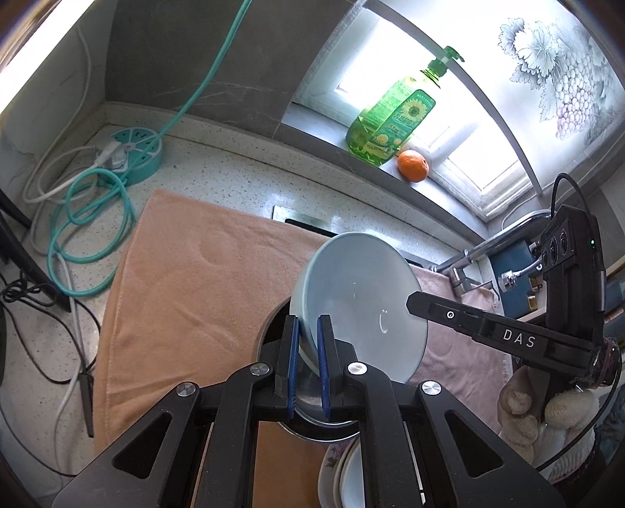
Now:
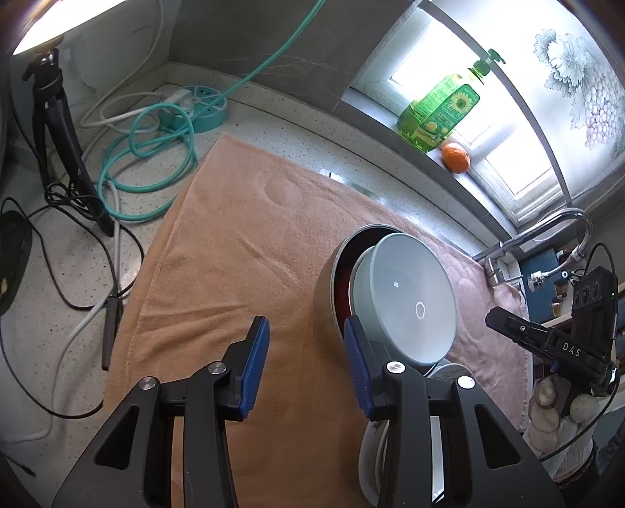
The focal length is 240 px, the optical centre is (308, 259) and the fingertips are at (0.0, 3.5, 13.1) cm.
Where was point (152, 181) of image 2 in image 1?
[96, 248]
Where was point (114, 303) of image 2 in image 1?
[85, 379]
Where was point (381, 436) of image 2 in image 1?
[336, 471]
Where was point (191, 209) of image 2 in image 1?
[131, 285]
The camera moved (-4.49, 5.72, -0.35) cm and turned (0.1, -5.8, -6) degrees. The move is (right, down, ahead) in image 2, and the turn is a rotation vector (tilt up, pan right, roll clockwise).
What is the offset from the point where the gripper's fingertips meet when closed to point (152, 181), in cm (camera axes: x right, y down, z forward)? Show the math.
In image 1: (96, 248)
Lens distortion: too large to triangulate
Depth by eye ≈ 24.1 cm
Right of the camera ≈ -19.4 cm
Down from the camera ≈ -9.7 cm
From the fingertips = (right, down, depth) - fingertips = (-19.4, -9.7, 24.1) - (0.0, 3.5, 13.1) = (-19.4, -13.2, 11.0) cm
Is that point where the fingertips would close? no
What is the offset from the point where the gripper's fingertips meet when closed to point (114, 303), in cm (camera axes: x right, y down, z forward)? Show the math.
In image 1: (85, 379)
Lens distortion: too large to triangulate
Depth by eye ≈ 16.0 cm
Right of the camera ≈ -17.3 cm
Down from the camera ≈ 3.9 cm
From the fingertips = (right, down, depth) - fingertips = (-17.3, 3.9, 16.0) - (0.0, 3.5, 13.1) = (-17.3, 0.4, 2.9) cm
Is that point where the fingertips would close? no
